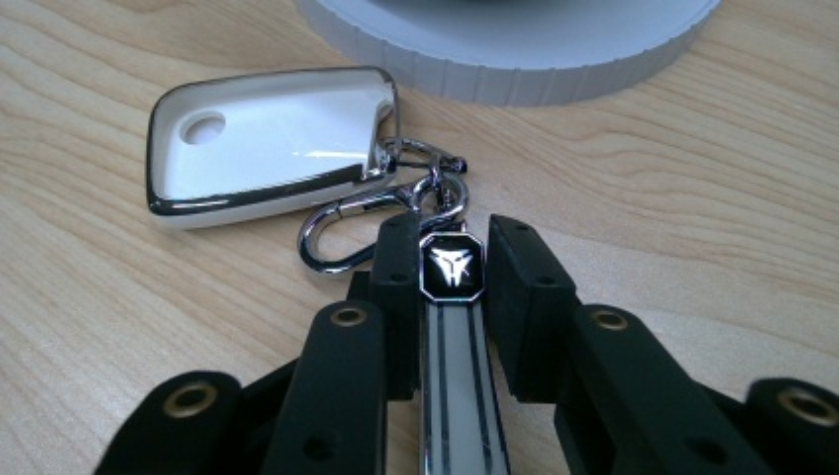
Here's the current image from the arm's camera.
The black emblem tag @ (452, 270) and the white key fob @ (268, 145): which one is nearer to the camera?
(A) the black emblem tag
(B) the white key fob
Answer:
(A)
length the white key fob @ (268, 145) please
(A) 1.5 inches
(B) 2.3 inches
Answer:
(B)
Checking: how far is the metal clip @ (339, 236) from my camera right now?
(A) 2.7 inches
(B) 4.6 inches
Answer:
(B)
